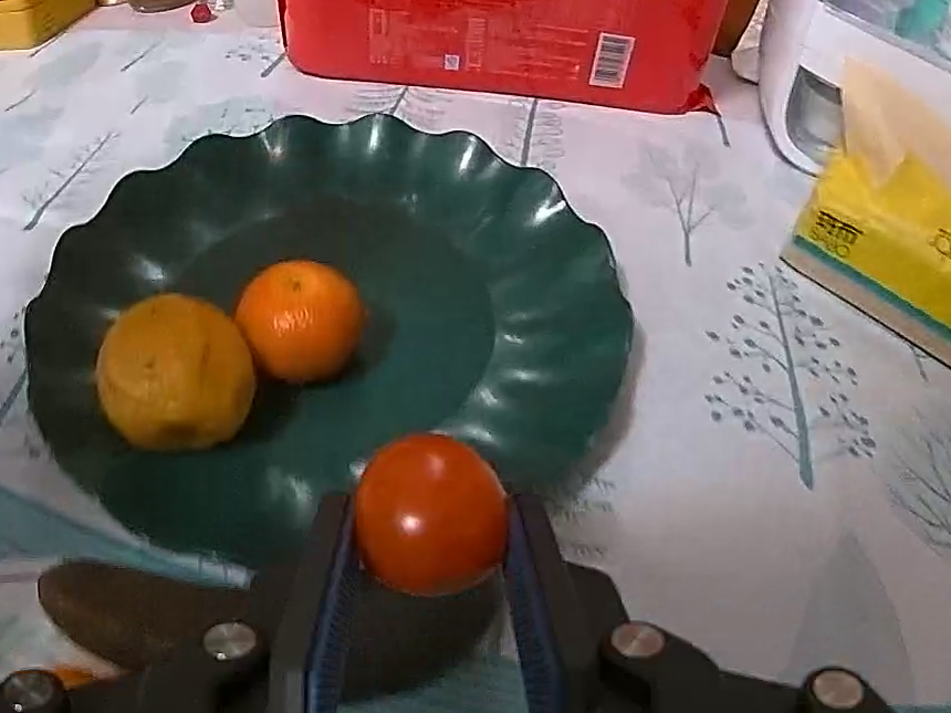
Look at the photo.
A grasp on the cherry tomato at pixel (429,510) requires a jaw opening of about 2.6 cm.
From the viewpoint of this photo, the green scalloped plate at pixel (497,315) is 27.7 cm away.
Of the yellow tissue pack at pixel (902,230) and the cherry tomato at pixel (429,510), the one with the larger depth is the yellow tissue pack.
